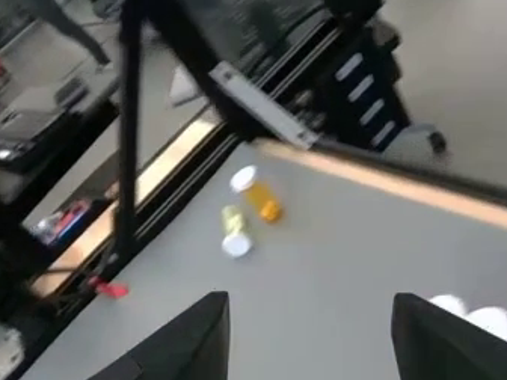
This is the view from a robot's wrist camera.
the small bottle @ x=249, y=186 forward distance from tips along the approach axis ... 371 mm
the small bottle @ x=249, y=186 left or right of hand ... left
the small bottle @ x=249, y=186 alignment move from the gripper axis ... left: 30 mm; down: 71 mm
